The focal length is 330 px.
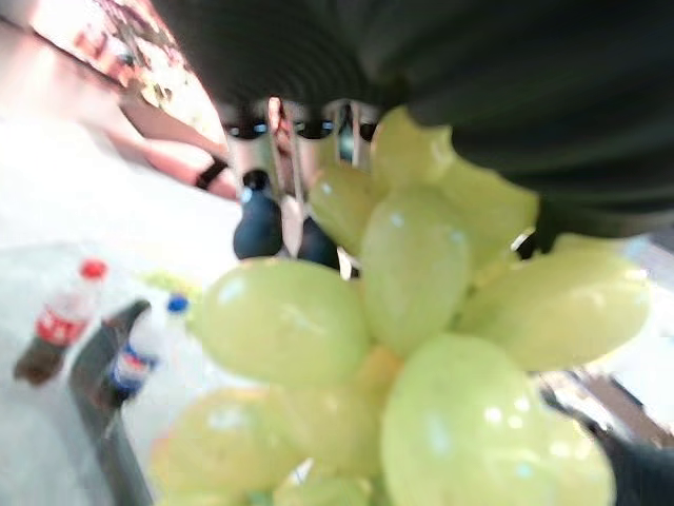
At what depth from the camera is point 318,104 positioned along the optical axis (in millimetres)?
82

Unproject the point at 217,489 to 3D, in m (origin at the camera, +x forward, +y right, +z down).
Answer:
(0.068, -0.027, 0.045)

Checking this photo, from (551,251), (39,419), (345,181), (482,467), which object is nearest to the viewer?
(482,467)

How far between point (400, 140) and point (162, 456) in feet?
0.29

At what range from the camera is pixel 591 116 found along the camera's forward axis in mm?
48

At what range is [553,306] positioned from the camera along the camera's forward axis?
6.3cm

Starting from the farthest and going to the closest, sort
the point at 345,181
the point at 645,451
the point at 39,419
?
1. the point at 39,419
2. the point at 645,451
3. the point at 345,181

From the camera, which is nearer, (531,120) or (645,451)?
(531,120)

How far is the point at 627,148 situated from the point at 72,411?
65.1cm

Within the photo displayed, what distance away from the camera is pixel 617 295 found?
6.2cm

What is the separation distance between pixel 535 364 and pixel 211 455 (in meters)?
0.07

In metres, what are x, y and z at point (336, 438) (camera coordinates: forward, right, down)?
(0.069, -0.002, 0.034)

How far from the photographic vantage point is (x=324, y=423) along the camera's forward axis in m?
0.07

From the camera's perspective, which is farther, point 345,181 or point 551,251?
point 345,181

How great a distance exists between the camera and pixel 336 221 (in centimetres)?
8.7

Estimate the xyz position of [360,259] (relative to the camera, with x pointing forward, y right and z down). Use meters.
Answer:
(0.076, 0.004, -0.004)

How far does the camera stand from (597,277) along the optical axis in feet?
0.21

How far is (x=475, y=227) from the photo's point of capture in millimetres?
65

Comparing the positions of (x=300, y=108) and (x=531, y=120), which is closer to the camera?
(x=531, y=120)

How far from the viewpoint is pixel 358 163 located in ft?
0.37

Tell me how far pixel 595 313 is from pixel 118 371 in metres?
0.62

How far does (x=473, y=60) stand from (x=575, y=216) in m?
0.04
